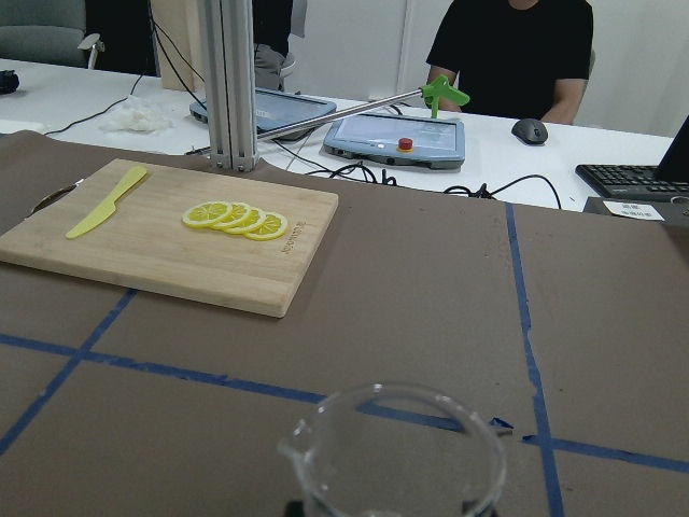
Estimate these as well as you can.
The 3D distance between pixel (588, 313) and pixel (116, 189) comes to 573 millimeters.
The 3D distance between pixel (218, 273) and pixel (509, 182) comes to 693 millimeters.
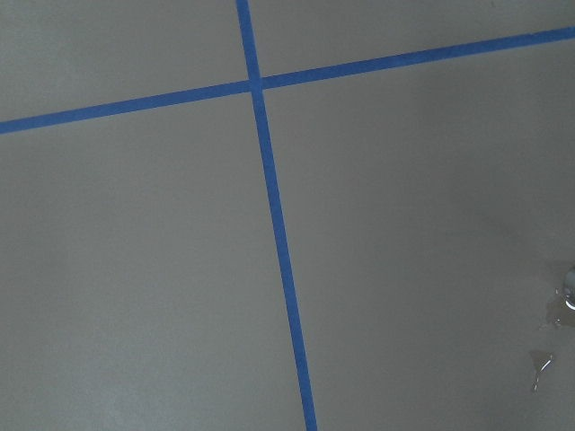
The 3D distance between pixel (104, 23) and pixel (269, 232) comes to 226 millimeters.
The 3D distance between pixel (452, 100) and pixel (492, 101) comes to 34 millimeters.
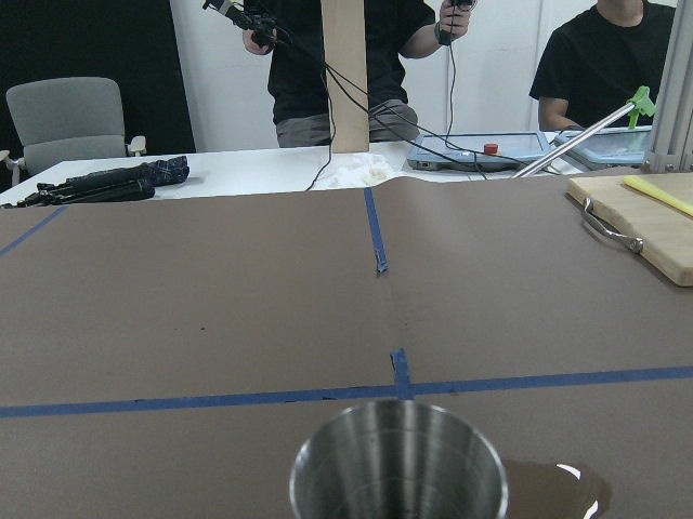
The 3D distance between pixel (133, 424) and pixel (368, 416) comes to 218 millimeters.
The 3D distance between pixel (528, 233) and pixel (620, 41) comes to 1445 millimeters.
